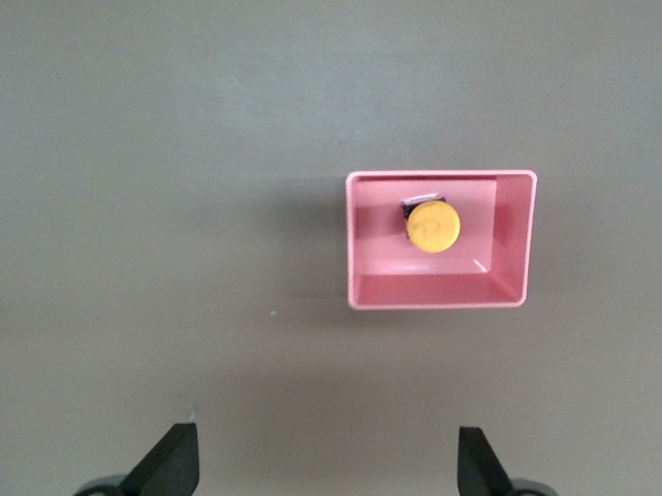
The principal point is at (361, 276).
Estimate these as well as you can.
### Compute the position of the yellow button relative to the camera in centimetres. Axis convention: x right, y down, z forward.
(5.3, -4.0, 32.7)

